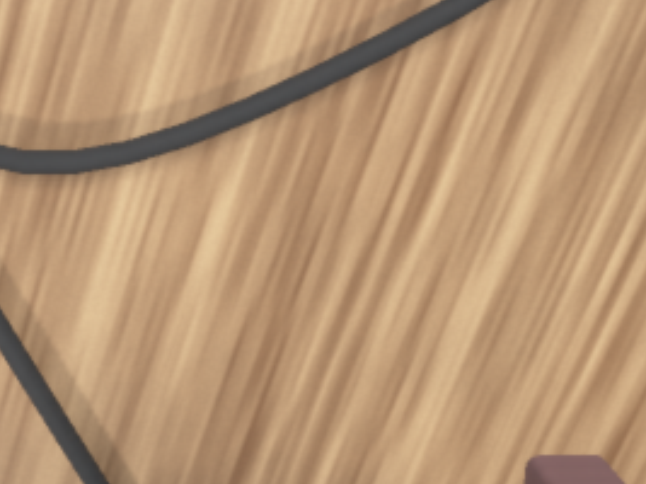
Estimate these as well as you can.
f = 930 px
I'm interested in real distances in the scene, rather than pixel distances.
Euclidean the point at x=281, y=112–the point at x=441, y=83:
2.9 cm
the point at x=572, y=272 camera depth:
18.6 cm
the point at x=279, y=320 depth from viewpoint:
17.9 cm
